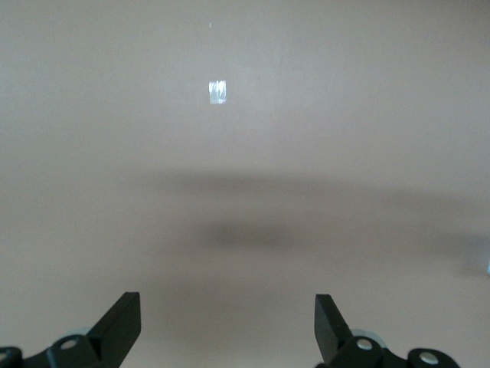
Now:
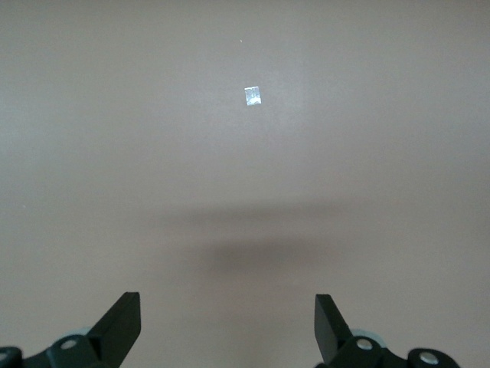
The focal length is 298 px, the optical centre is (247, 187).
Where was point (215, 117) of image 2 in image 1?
[172, 111]
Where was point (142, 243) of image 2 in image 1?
[78, 242]
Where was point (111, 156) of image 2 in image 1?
[47, 140]
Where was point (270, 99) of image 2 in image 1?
[237, 98]
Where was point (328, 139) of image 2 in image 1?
[297, 152]
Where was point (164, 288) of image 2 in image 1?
[101, 292]
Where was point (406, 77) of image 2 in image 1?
[392, 94]
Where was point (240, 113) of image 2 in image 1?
[200, 110]
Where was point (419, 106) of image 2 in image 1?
[402, 129]
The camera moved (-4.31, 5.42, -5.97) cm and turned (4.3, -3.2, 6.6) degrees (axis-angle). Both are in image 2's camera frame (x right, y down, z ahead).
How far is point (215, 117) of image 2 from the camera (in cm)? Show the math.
Same point in image 1: (172, 111)
Lens distortion: small
Corrected for the turn = (172, 111) rotated by (-4.3, 3.2, -6.6) degrees = (184, 143)
Parallax in x = 184 - 215 = -31 px
Pixels from centre = 184 - 247 = -63 px
Depth = (focal length × move right - pixels from centre × move ahead) / parallax = (298 × (-4.31) - (-63) × (-5.97)) / (-31) = (-1284.38 - 376.11) / (-31) = -1660.49 / (-31) = 53.6 cm
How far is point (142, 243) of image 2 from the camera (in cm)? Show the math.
Same point in image 1: (78, 242)
Lens distortion: small
Corrected for the turn = (78, 242) rotated by (-4.3, 3.2, -6.6) degrees = (105, 282)
Parallax in y = 282 - 243 = 39 px
Pixels from centre = 282 - 187 = 95 px
Depth = (focal length × move down - pixels from centre × move ahead) / parallax = (298 × 5.42 - 95 × (-5.97)) / 39 = (1615.16 - (-567.15)) / 39 = 2182.31 / 39 = 56.0 cm
